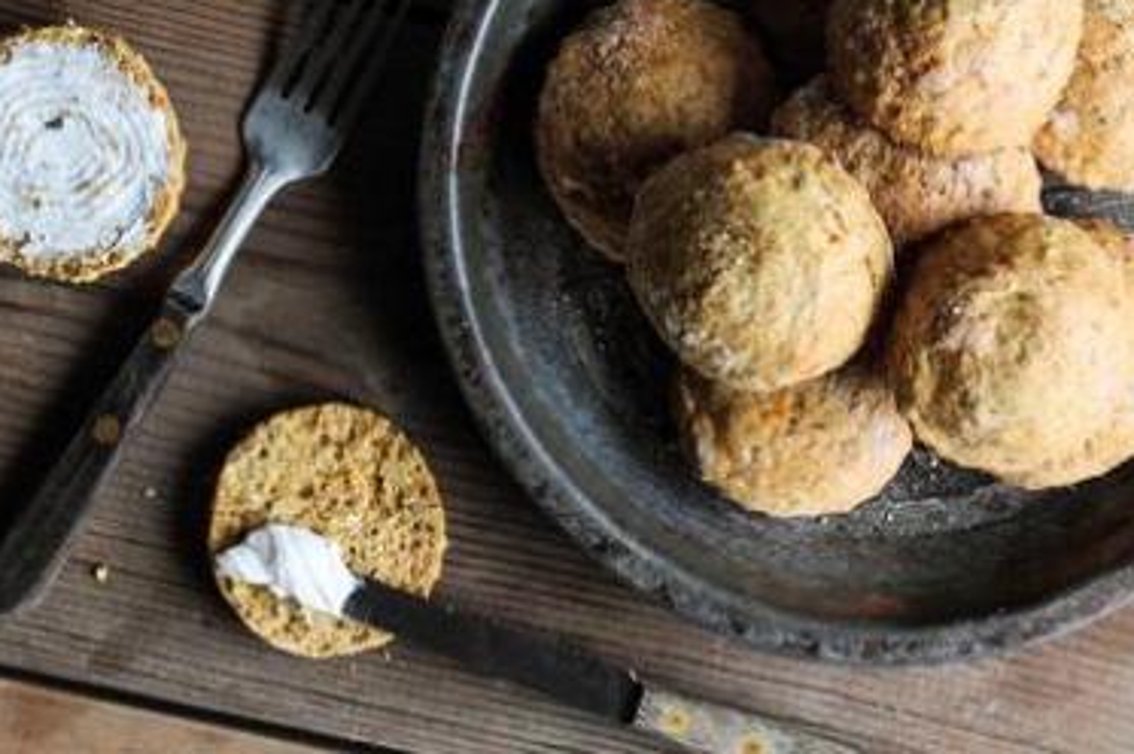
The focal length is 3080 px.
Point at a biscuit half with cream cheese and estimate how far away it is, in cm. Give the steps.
Location: (62, 153)
Opposite edges: (13, 34), (114, 269)
Size in pixels = sqrt((114 - 13)**2 + (269 - 34)**2) = 256 px
Actual size ~ 6.2 cm
Distance = focal length * actual size / size in pixels = 3080 * 6.2 / 256 = 74.6 cm
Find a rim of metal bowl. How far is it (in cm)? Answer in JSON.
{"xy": [457, 110], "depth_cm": 72.6}
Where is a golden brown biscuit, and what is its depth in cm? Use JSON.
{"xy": [1038, 348], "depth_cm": 66.6}
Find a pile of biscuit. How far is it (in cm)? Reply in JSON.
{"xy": [898, 177], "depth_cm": 69.4}
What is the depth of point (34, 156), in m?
0.754
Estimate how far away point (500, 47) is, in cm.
73.7
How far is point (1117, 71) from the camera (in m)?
0.703
